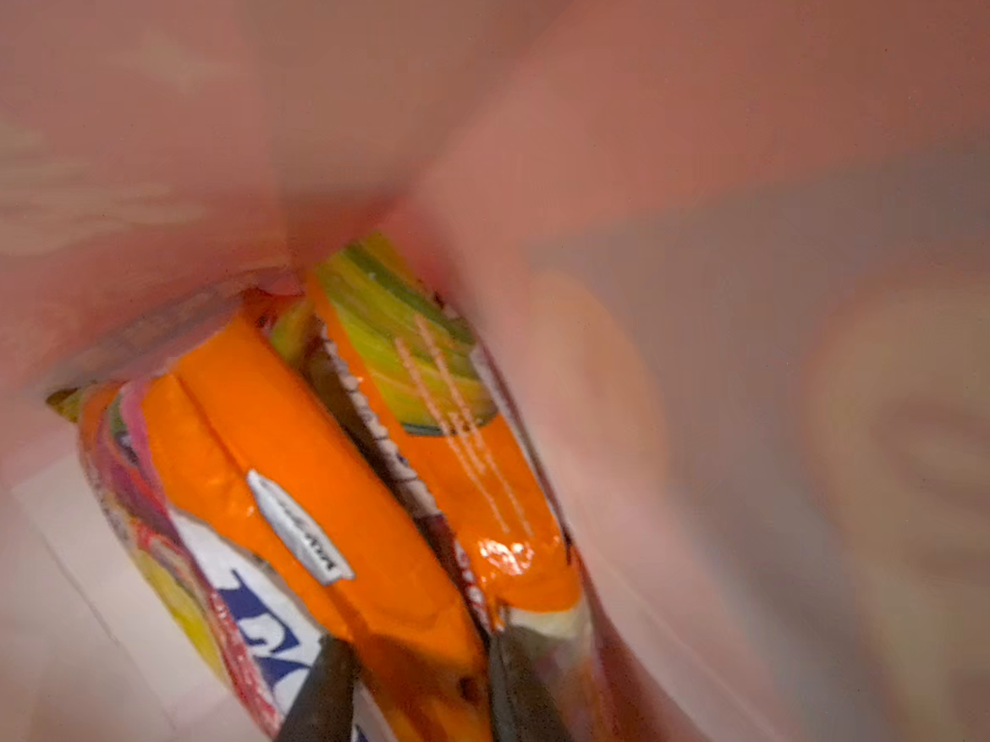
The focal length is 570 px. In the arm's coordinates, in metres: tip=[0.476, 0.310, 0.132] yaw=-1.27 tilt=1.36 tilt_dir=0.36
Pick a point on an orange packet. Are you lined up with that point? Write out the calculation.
Orange packet: at (287, 487)
Going straight down, the gripper lands at: (411, 675)
Gap right in the image ≈ -0.013 m
Gap up in the image ≈ 0.021 m
Image right, in the arm's axes = (cos(yaw), sin(yaw)) = (cos(-1.27), sin(-1.27)) = (0.296, -0.955)
Image up, in the arm's axes = (-sin(yaw), cos(yaw)) = (0.955, 0.296)
Move = gap right · image right + gap up · image up = -0.013 · (0.296, -0.955) + 0.021 · (0.955, 0.296) = (0.016, 0.019) m
New position = tip + move = (0.476, 0.310) + (0.016, 0.019) = (0.492, 0.329) m
Distance to move = √(0.016² + 0.019²) = 0.025 m
Lined up (within 0.02 m)? 0.025 ≥ 0.02, so no
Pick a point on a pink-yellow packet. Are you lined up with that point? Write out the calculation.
Pink-yellow packet: at (181, 593)
Going straight down, the gripper lands at: (411, 675)
Gap right in the image ≈ -0.042 m
Gap up in the image ≈ 0.016 m
Image right, in the arm's axes = (cos(yaw), sin(yaw)) = (cos(-1.27), sin(-1.27)) = (0.296, -0.955)
Image up, in the arm's axes = (-sin(yaw), cos(yaw)) = (0.955, 0.296)
Move = gap right · image right + gap up · image up = -0.042 · (0.296, -0.955) + 0.016 · (0.955, 0.296) = (0.003, 0.045) m
New position = tip + move = (0.476, 0.310) + (0.003, 0.045) = (0.479, 0.355) m
Distance to move = √(0.003² + 0.045²) = 0.045 m
Lined up (within 0.02 m)? 0.045 ≥ 0.02, so no
